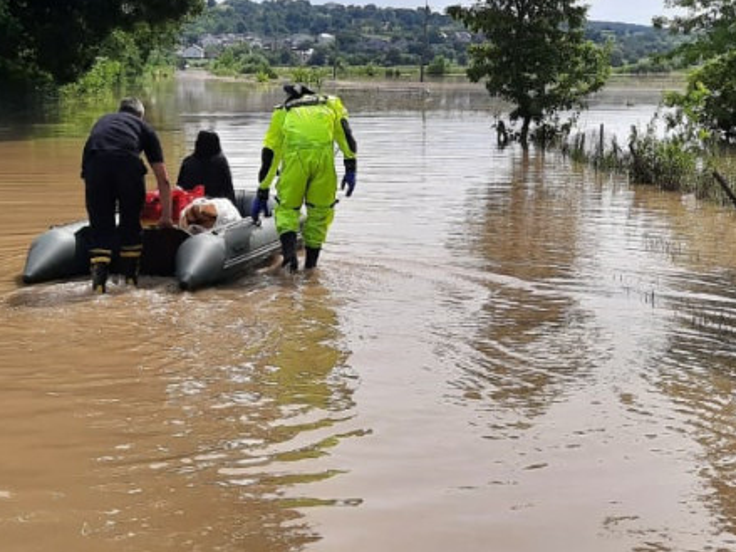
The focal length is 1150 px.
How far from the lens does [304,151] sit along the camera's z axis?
1035cm

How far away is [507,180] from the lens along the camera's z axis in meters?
22.3

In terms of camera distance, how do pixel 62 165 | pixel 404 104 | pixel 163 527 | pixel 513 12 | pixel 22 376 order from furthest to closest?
pixel 404 104 > pixel 513 12 > pixel 62 165 > pixel 22 376 > pixel 163 527

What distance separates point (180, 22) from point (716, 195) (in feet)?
71.9

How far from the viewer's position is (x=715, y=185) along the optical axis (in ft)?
65.7

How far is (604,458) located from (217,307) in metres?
3.94

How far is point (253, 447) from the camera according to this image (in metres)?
5.83

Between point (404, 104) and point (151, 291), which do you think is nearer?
point (151, 291)

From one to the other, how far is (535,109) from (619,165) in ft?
22.4

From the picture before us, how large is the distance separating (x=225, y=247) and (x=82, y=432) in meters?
4.15

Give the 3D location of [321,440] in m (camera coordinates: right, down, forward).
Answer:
(-0.25, 0.84, 6.00)

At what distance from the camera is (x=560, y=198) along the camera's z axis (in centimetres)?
1938

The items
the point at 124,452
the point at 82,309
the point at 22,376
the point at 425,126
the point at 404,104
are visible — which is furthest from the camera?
the point at 404,104

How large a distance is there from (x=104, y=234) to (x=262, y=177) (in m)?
1.92

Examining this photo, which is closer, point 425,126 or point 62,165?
point 62,165

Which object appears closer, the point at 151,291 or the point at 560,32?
the point at 151,291

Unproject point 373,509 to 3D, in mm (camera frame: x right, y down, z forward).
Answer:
(13, 1010, 5105)

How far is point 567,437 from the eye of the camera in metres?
6.29

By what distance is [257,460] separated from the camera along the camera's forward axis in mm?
5637

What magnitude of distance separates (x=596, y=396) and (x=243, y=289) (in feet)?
12.2

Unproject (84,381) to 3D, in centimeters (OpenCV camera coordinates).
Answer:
(-168, 63, 676)

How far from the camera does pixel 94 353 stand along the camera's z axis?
743cm

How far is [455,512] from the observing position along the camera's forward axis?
514 cm
